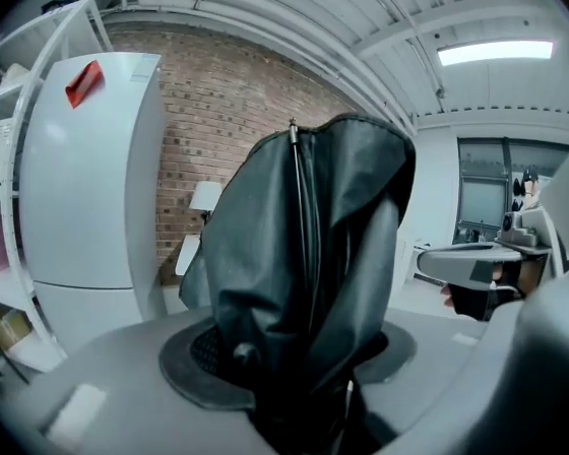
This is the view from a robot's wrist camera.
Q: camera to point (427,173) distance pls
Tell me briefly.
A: Around 2.01 m.
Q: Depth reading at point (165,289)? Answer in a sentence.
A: That's 0.93 m.
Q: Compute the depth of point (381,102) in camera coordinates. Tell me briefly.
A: Somewhere near 1.50 m.
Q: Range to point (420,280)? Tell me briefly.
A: Close to 2.08 m.
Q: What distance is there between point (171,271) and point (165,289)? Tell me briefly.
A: 0.16 m
